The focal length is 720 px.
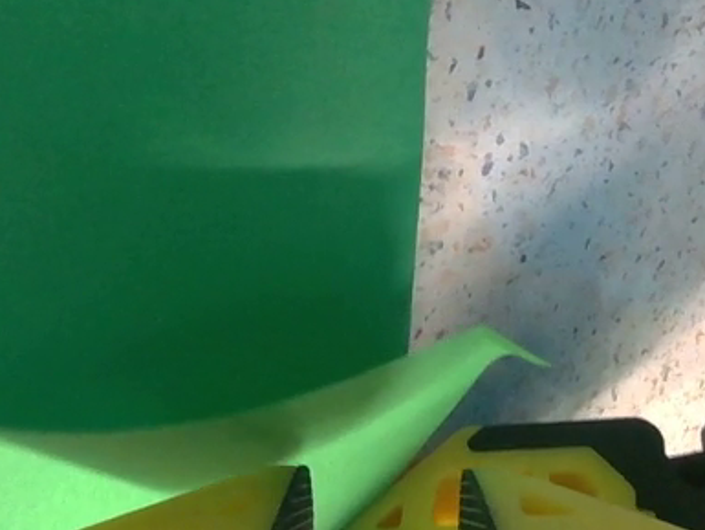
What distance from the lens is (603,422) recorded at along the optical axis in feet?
0.47

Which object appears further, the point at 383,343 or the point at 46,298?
the point at 383,343

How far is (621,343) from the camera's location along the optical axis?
0.646 ft

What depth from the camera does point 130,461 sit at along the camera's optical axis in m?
0.11

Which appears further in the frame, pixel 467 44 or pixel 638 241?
pixel 638 241

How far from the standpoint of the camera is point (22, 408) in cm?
10.2

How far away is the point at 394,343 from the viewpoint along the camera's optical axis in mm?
142

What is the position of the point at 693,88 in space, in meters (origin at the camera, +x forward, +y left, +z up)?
(0.168, -0.083, 0.043)

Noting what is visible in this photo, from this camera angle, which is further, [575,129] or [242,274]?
[575,129]

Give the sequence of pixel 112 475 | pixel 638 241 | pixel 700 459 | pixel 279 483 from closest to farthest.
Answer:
1. pixel 279 483
2. pixel 112 475
3. pixel 700 459
4. pixel 638 241

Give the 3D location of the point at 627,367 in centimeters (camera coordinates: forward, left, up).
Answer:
(20.4, -8.0, -3.0)

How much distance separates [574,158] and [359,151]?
2.29 inches

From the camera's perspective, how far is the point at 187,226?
4.12 inches

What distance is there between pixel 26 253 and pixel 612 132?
122 mm

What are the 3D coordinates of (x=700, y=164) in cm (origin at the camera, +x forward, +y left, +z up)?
(18.4, -9.2, 2.7)

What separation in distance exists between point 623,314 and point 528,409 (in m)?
0.04

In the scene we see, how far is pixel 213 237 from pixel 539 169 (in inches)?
2.89

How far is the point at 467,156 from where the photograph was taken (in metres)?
0.13

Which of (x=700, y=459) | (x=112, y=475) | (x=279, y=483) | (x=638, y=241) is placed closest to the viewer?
(x=279, y=483)

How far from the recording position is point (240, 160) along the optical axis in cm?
10.6

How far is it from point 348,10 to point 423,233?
0.05 meters

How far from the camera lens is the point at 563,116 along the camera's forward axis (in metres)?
0.14

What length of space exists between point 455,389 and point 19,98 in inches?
3.98
